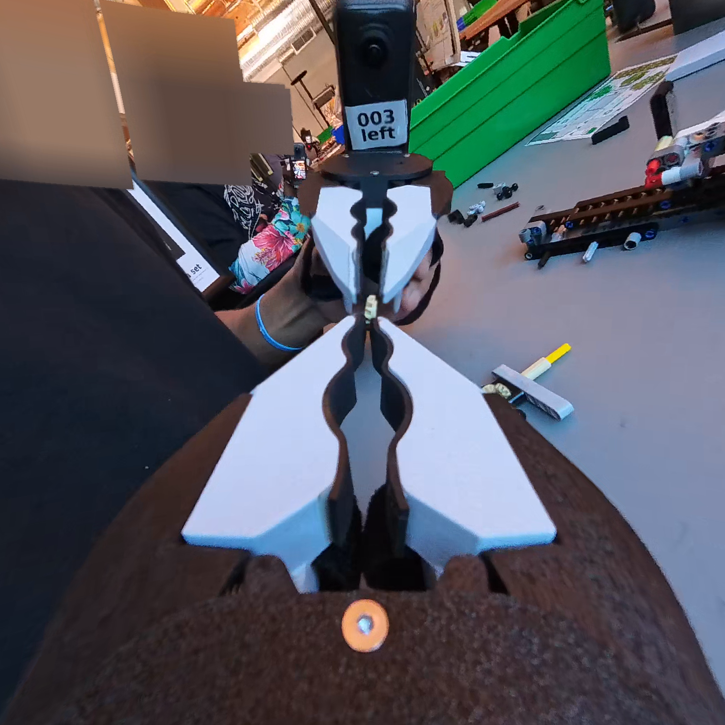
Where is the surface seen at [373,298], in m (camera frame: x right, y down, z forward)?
(0.004, -0.026, 0.152)

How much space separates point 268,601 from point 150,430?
0.652ft

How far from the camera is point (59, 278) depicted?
0.221 meters

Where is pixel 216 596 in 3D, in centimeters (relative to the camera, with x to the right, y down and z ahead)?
(-2.1, 3.4, 5.7)

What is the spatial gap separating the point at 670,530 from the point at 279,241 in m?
1.091

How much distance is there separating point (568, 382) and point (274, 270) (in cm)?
96.2

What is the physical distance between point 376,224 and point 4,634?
10.15 inches

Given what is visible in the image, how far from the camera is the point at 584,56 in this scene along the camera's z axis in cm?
47.2

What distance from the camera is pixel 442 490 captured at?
71mm

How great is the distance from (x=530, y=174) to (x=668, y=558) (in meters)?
0.411

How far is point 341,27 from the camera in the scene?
203 millimetres

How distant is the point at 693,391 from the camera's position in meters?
0.158

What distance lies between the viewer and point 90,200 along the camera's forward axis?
26.2 centimetres

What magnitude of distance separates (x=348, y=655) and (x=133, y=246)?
0.305 m

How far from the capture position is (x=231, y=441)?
0.272 feet

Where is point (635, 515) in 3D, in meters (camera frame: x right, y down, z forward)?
(0.101, 0.056, 0.141)

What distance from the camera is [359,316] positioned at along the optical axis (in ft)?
0.428

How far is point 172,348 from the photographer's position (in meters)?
0.265
